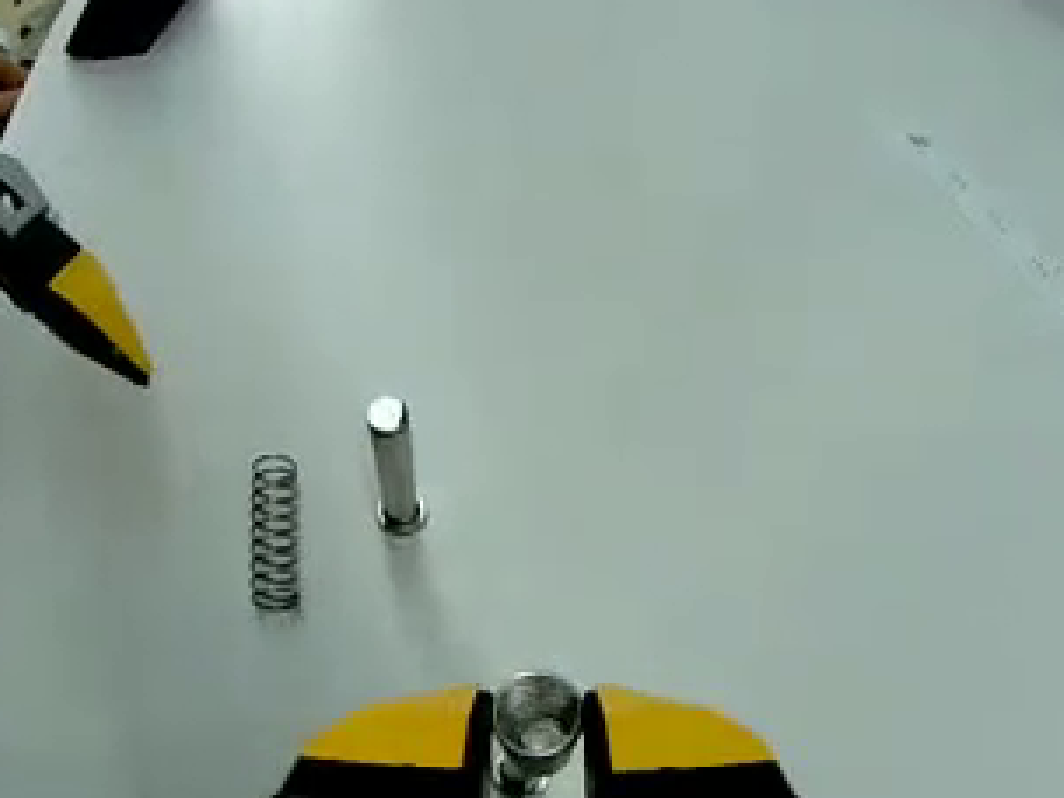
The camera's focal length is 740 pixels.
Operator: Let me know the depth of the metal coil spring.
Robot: ~231 millimetres.
